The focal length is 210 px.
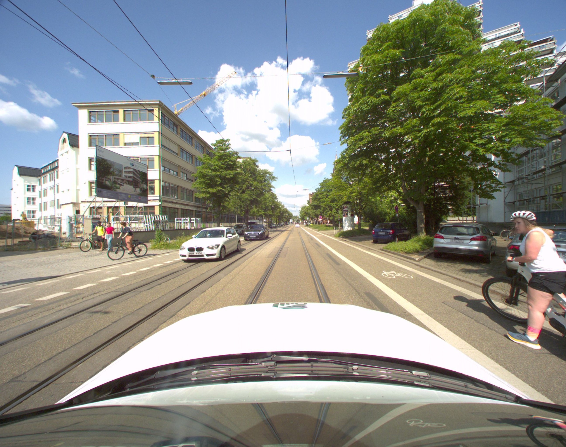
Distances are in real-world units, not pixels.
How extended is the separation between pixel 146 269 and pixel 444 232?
11.7m

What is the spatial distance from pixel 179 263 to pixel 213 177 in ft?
49.0

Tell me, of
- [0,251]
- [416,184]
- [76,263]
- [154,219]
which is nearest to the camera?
[76,263]

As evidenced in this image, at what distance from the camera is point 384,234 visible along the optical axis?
1451 cm

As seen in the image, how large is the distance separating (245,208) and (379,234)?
26.5 meters

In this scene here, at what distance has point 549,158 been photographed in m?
16.6

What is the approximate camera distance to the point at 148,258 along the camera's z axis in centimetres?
1057

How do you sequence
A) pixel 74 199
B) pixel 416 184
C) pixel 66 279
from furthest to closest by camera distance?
pixel 74 199
pixel 416 184
pixel 66 279

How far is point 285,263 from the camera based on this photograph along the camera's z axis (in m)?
8.05

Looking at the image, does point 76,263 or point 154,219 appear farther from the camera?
point 154,219

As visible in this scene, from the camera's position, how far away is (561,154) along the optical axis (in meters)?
15.1

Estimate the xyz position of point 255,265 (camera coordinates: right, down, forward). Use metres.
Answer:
(-1.12, 1.54, 7.59)

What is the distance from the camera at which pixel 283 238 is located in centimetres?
2187

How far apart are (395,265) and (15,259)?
55.3ft

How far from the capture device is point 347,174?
1472 centimetres

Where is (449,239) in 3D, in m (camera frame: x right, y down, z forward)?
(6.24, 0.64, 8.15)

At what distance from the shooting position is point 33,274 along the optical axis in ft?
24.4

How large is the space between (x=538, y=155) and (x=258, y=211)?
41837mm

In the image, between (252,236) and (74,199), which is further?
(74,199)

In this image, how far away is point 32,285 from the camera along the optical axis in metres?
5.94

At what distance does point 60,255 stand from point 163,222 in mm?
12539

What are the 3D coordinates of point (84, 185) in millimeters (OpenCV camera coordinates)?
(-32845, -5832, 34420)

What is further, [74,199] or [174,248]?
[74,199]
